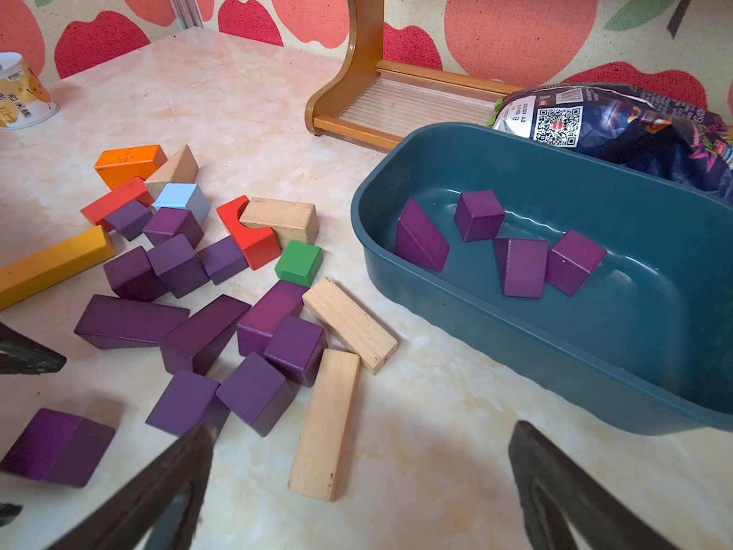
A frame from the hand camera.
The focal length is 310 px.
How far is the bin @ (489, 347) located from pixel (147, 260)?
0.255 meters.
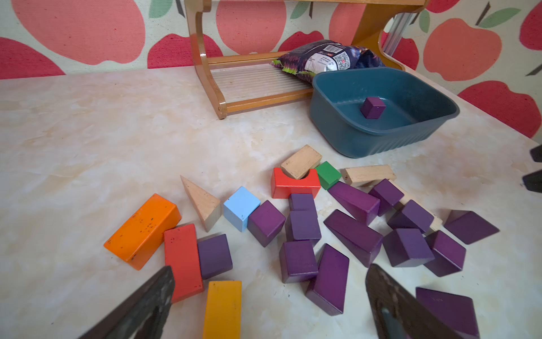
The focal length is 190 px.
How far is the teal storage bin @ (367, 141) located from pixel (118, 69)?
0.522 meters.
